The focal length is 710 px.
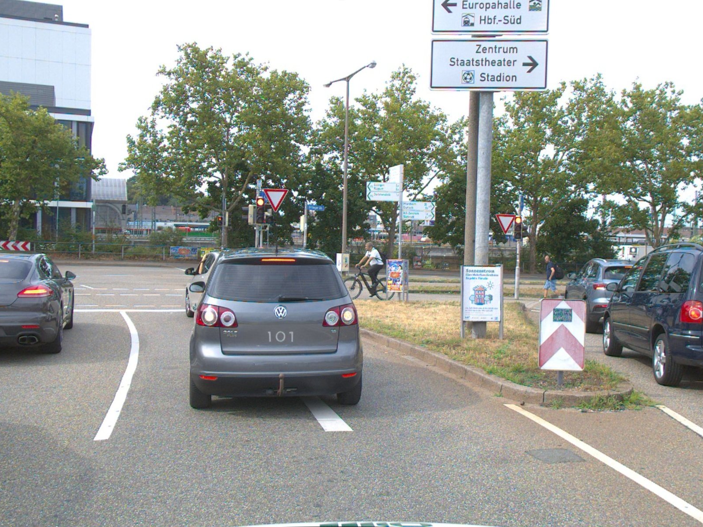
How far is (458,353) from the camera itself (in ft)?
32.2

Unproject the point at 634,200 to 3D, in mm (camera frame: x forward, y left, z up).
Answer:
(62321, -24643, 5299)

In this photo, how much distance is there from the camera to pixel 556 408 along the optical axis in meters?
7.47

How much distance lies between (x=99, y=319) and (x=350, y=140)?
32.0m

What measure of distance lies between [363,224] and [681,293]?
1596 inches

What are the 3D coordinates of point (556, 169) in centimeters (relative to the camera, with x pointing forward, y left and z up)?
(5090, -1467, 643)

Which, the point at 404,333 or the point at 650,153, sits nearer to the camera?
the point at 404,333

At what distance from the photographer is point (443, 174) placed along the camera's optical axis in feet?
181

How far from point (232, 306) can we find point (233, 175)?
1481 inches

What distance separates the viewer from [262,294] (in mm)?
8016

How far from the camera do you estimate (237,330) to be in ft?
21.6

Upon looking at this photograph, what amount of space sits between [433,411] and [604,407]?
1854 mm

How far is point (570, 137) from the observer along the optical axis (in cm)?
5440

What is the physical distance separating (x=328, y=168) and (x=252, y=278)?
4352 centimetres

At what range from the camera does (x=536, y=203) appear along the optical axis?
55.2 metres

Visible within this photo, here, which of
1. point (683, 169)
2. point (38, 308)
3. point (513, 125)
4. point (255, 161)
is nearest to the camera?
point (38, 308)

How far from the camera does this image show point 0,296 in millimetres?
9193

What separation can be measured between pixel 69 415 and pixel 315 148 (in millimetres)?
42597

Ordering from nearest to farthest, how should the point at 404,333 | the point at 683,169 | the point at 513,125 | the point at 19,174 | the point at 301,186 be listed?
1. the point at 404,333
2. the point at 19,174
3. the point at 301,186
4. the point at 683,169
5. the point at 513,125

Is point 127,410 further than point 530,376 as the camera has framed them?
No

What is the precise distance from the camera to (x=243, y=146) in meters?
47.3

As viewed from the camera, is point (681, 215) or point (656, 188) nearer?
point (656, 188)

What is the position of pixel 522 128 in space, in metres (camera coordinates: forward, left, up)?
(55.87, -13.42, 10.12)
